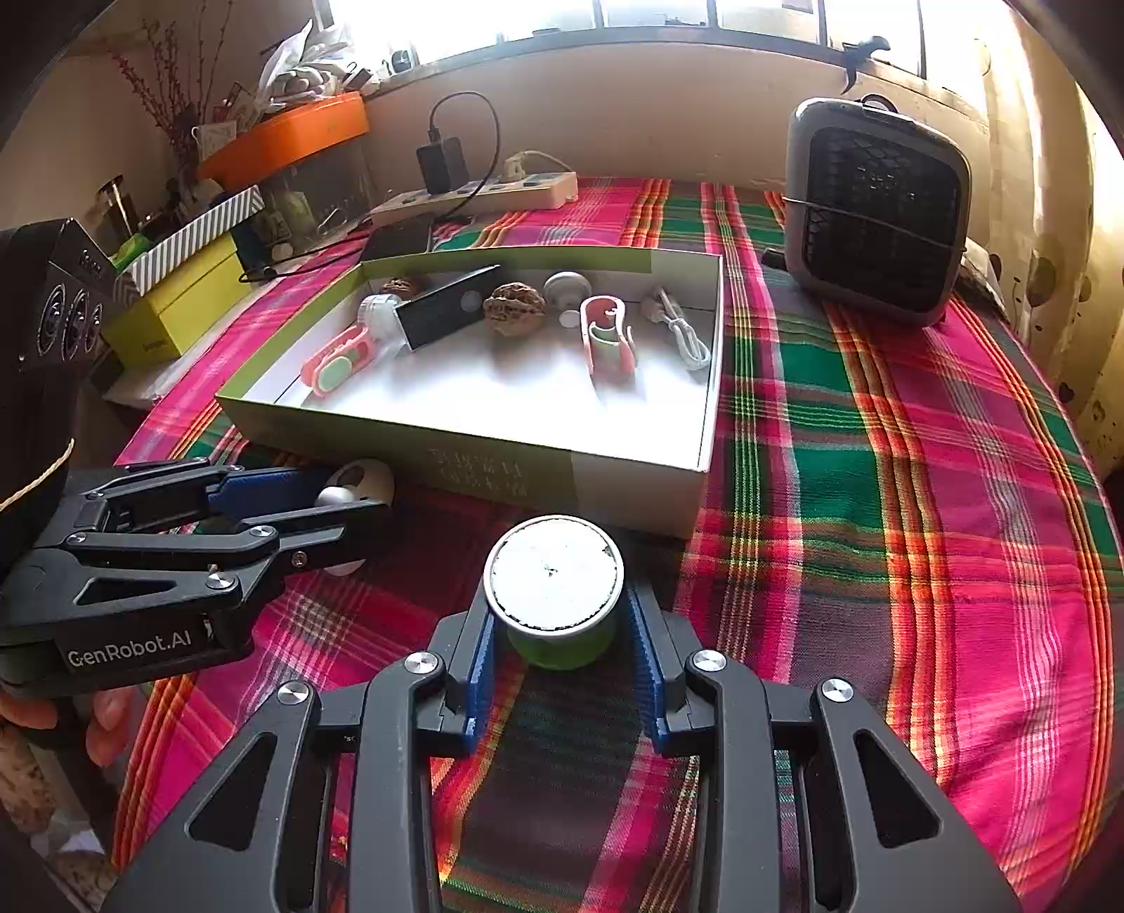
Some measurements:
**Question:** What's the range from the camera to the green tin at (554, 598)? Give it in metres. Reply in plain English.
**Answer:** The green tin at (554, 598) is at a depth of 0.100 metres.

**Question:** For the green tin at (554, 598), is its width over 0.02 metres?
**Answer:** yes

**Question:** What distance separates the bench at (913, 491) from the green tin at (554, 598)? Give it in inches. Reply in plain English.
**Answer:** The direct distance between the bench at (913, 491) and the green tin at (554, 598) works out to 5.9 inches.

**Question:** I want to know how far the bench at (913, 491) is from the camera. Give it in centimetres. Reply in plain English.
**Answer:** The estimated depth of the bench at (913, 491) from the camera is 13.1 centimetres.

